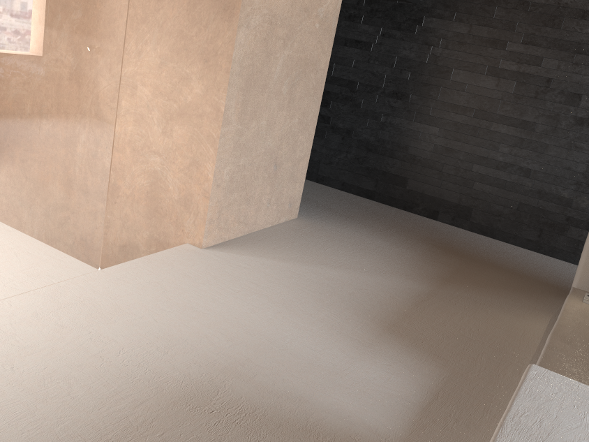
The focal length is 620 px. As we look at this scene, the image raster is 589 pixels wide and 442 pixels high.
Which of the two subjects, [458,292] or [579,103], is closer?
[458,292]

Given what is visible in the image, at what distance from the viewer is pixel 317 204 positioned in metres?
6.30

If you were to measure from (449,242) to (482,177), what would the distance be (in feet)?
2.82

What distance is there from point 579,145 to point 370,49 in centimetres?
229

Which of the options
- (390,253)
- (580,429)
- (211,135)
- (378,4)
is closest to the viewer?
(580,429)

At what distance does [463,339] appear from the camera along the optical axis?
3.94m

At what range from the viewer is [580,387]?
2.34m

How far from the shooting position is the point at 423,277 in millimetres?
4861

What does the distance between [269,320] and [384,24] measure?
4.03m

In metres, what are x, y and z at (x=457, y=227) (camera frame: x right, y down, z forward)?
(1.70, 0.07, 6.48)

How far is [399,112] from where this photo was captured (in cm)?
658

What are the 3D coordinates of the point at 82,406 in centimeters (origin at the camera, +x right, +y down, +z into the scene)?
(-88, 77, 257)

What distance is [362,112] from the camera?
677 cm

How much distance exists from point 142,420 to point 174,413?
0.15 m

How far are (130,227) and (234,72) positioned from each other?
1525 mm

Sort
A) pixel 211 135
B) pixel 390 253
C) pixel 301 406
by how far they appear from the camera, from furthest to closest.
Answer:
pixel 390 253, pixel 211 135, pixel 301 406

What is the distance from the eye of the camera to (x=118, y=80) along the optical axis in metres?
3.48

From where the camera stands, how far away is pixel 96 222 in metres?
3.69

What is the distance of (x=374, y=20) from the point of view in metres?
6.53

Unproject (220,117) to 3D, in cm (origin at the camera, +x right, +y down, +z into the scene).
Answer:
(-51, -71, 424)

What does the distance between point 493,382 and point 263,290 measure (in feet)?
4.91

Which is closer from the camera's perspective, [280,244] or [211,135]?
[211,135]

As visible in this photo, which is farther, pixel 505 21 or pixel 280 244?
pixel 505 21
